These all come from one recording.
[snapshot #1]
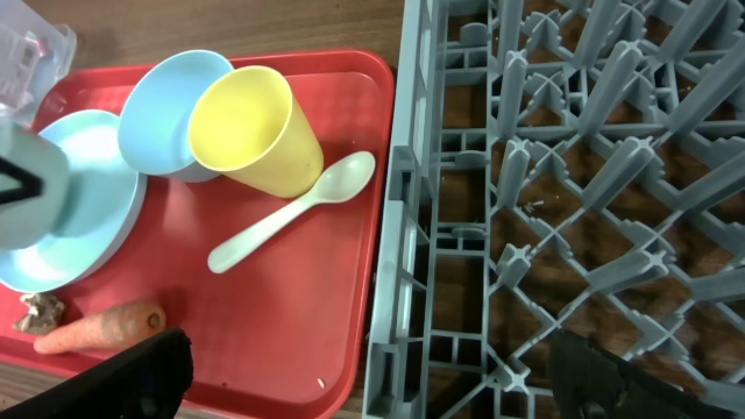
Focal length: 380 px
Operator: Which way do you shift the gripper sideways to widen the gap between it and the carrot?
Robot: right
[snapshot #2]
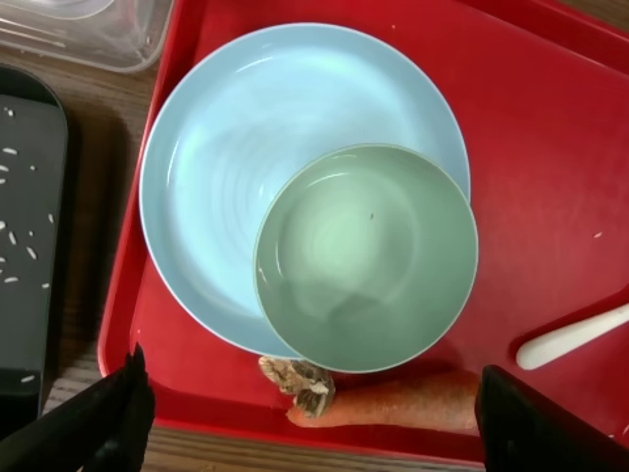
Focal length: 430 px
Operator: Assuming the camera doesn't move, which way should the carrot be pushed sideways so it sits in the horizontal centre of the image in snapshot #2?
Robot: left
